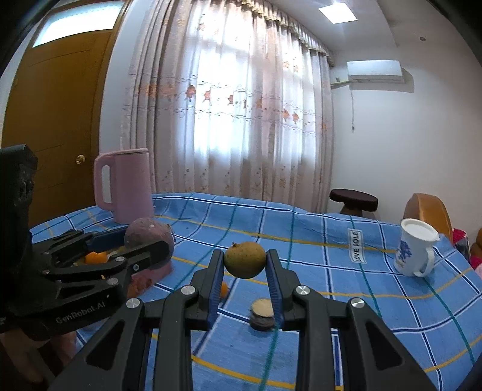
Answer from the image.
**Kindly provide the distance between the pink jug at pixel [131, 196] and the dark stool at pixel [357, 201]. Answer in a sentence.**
The Euclidean distance from the pink jug at pixel [131, 196] to the dark stool at pixel [357, 201] measures 1.964 metres.

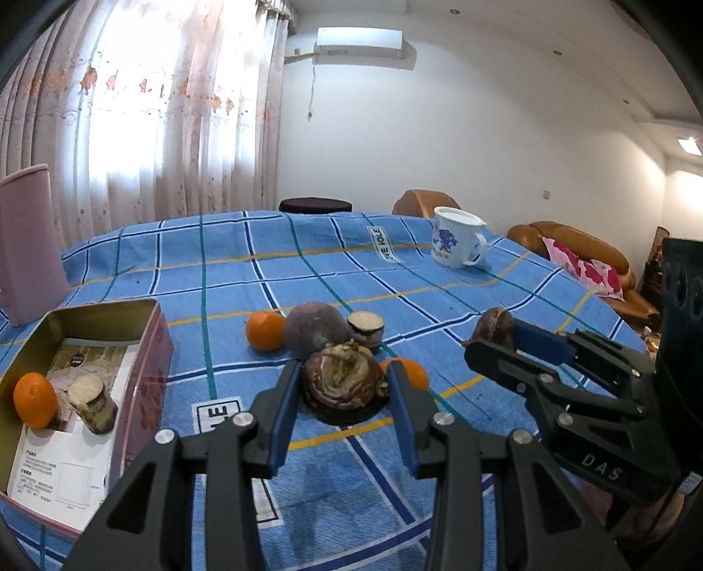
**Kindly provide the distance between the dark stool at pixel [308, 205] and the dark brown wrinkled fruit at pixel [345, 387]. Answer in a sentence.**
The Euclidean distance from the dark stool at pixel [308, 205] to the dark brown wrinkled fruit at pixel [345, 387] measures 2.092 metres.

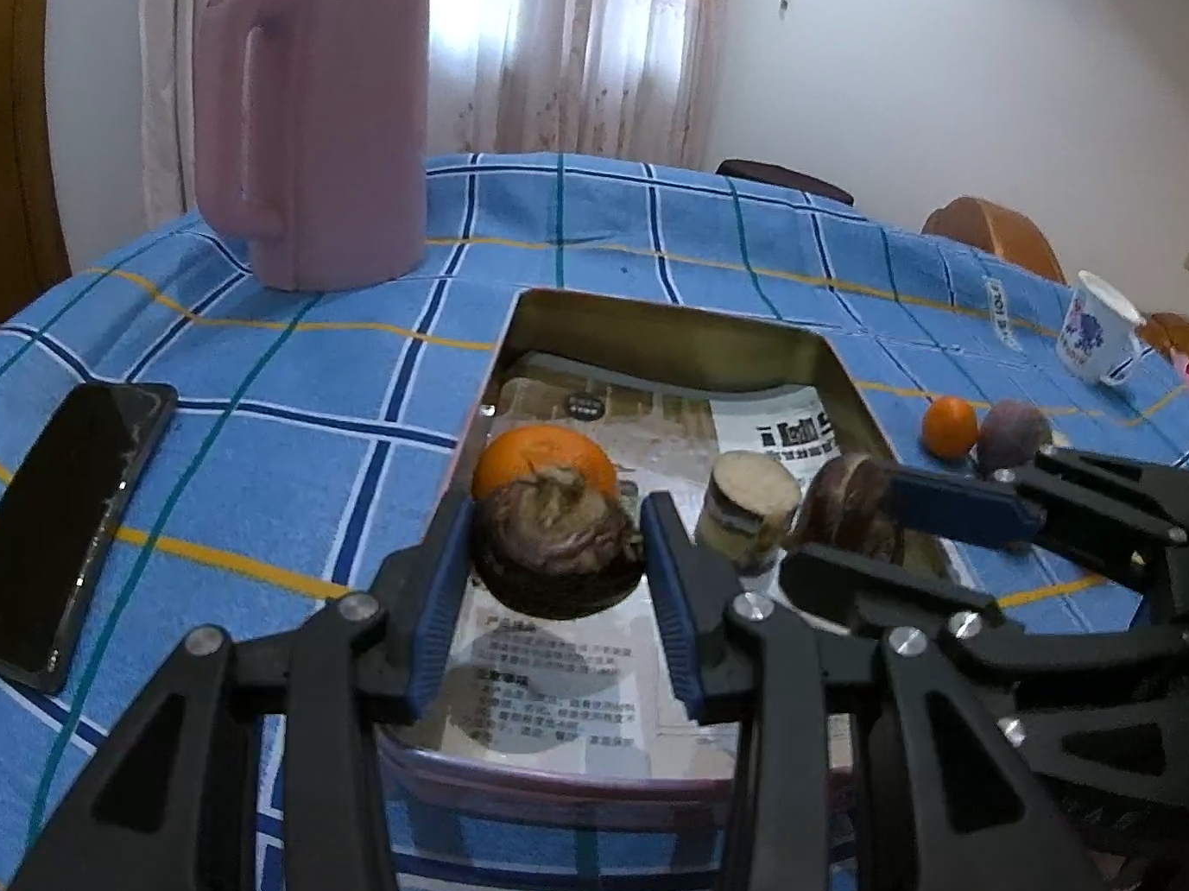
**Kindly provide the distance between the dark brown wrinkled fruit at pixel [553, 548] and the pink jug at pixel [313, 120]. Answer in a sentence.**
The Euclidean distance from the dark brown wrinkled fruit at pixel [553, 548] to the pink jug at pixel [313, 120] measures 0.284 metres.

